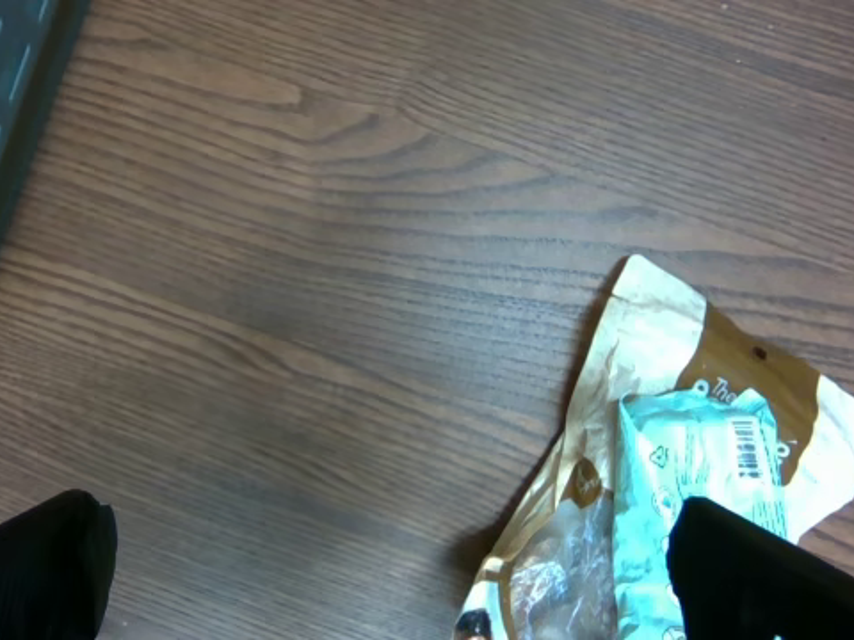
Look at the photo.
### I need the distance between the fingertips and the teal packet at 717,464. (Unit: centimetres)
20.3 centimeters

